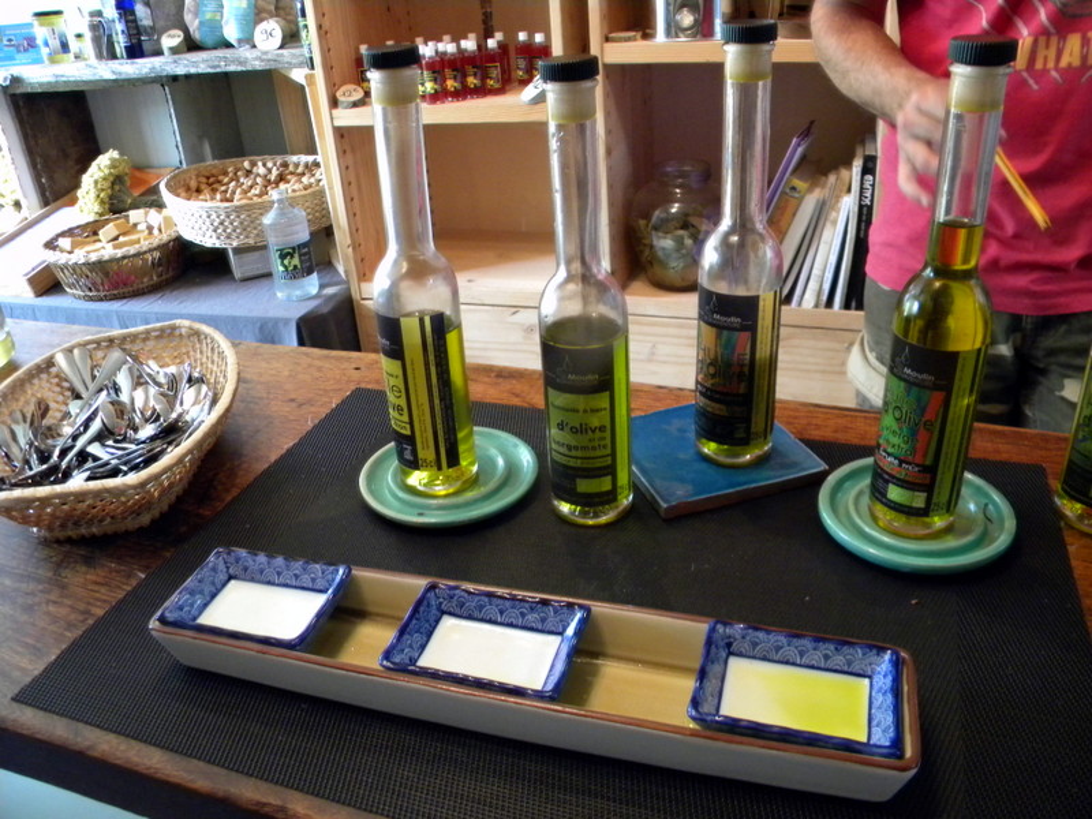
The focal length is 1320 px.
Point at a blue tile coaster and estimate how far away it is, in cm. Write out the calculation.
Pixel: (703, 477)
Opposite edges: (632, 457), (825, 474)
Size in the image = sqrt((825 - 632)^2 + (474 - 457)^2) = 194 px
Physical size ≈ 13.0 cm
Distance from the camera = focal length * physical size / size in the image = 1320 * 13.0 / 194 = 88.5 cm
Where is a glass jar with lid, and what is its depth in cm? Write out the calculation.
Pixel: (673, 221)
Opposite edges: (661, 287), (685, 160)
Size in the image = sqrt((685 - 661)^2 + (287 - 160)^2) = 129 px
Physical size ≈ 16.2 cm
Distance from the camera = focal length * physical size / size in the image = 1320 * 16.2 / 129 = 165.8 cm
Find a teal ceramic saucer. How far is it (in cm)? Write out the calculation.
Pixel: (912, 553)
Opposite edges: (819, 511), (1012, 539)
Size in the image = sqrt((1012 - 819)^2 + (539 - 511)^2) = 195 px
Physical size ≈ 12.0 cm
Distance from the camera = focal length * physical size / size in the image = 1320 * 12.0 / 195 = 81.2 cm
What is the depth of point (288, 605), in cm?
77.7
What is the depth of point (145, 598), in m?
0.822
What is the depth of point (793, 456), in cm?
90.2
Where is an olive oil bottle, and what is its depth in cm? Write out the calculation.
Pixel: (943, 314)
Opposite edges: (907, 535), (988, 36)
Size in the image = sqrt((988 - 907)^2 + (535 - 36)^2) = 506 px
Physical size ≈ 28.7 cm
Distance from the camera = focal length * physical size / size in the image = 1320 * 28.7 / 506 = 74.9 cm
